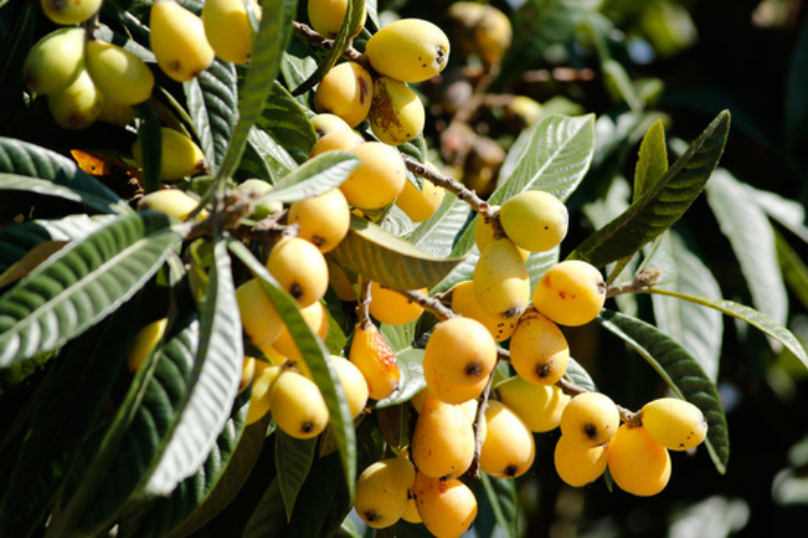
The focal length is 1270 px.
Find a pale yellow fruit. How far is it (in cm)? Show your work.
Location: (442, 440)
Opposite edges: (435, 397), (445, 476)
Size in pixels = sqrt((445 - 435)^2 + (476 - 397)^2) = 80 px
True size: about 4.3 cm
Distance = focal length * true size / size in pixels = 1270 * 4.3 / 80 = 68.3 cm
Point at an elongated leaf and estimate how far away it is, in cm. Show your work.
Location: (207, 379)
Opposite edges: (169, 491), (225, 244)
Size in pixels = sqrt((225 - 169)^2 + (491 - 244)^2) = 253 px
True size: about 11.2 cm
Distance = focal length * true size / size in pixels = 1270 * 11.2 / 253 = 56.2 cm
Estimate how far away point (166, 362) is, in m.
0.600
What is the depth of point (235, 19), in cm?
64.0
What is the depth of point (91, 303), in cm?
57.1
